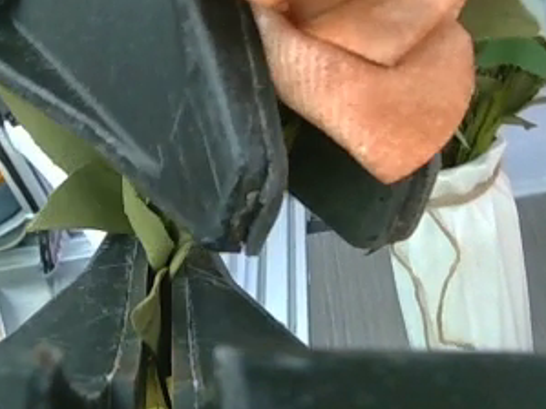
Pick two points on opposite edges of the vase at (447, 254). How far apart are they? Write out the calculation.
True size ≈ 7.6 cm
Edges: (391, 262), (521, 245)
Size in pixels = √((521 - 391)² + (262 - 245)²) = 131 px
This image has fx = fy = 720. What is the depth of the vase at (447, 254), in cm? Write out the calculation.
Distance = focal length · true size / size in pixels = 720 · 7.6 / 131 = 41.8 cm
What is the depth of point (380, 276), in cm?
65.2
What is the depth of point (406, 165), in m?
0.09
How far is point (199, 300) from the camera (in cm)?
9.8
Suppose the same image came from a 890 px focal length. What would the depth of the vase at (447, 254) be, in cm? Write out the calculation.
Distance = focal length · true size / size in pixels = 890 · 7.6 / 131 = 51.6 cm
